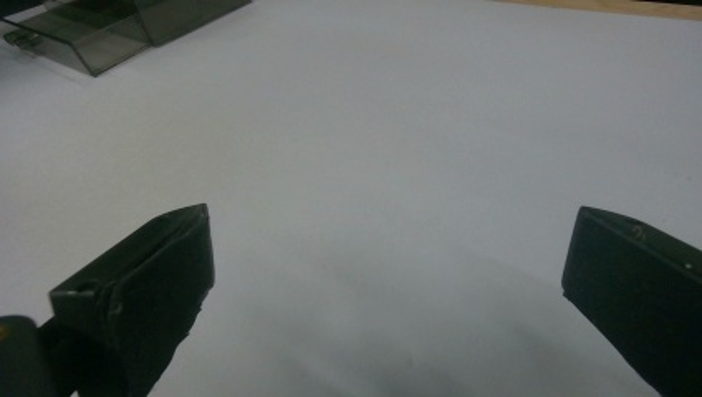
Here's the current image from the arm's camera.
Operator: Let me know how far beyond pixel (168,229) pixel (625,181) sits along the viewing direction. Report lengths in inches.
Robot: 4.5
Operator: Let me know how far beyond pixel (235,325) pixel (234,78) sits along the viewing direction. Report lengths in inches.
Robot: 5.7
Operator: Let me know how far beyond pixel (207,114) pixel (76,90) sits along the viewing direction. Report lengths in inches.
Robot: 1.7
